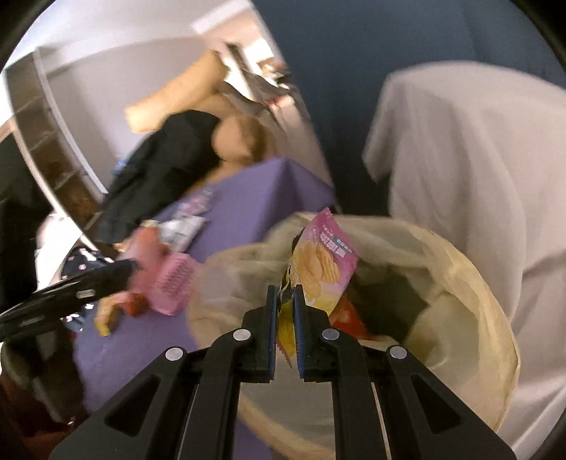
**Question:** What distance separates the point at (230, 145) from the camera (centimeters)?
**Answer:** The point at (230, 145) sits about 58.8 centimeters away.

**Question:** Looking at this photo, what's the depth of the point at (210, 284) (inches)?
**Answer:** Estimated at 8.5 inches.

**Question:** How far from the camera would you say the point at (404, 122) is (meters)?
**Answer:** The point at (404, 122) sits about 0.264 meters away.

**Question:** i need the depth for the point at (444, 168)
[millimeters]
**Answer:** Somewhere near 140 millimeters.

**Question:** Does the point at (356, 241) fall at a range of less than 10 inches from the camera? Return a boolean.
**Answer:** true

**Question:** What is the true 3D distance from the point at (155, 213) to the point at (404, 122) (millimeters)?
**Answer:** Looks like 663 millimeters.

